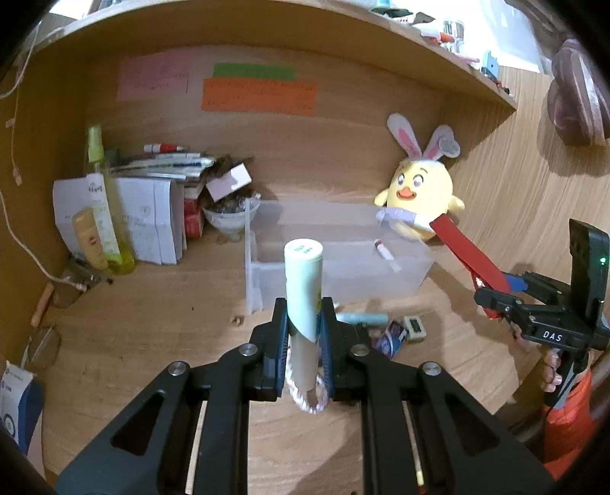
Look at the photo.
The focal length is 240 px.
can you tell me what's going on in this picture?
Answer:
a black gripper is holding a pale, tube-shaped object over a cluttered wooden desk, while another gripper on the right holds something red near a clear plastic bin.
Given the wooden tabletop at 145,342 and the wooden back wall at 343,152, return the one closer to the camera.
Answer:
The wooden tabletop
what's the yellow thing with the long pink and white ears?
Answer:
it's a plush toy that looks like a chick wearing bunny ears.
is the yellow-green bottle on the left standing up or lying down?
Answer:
it's standing upright.
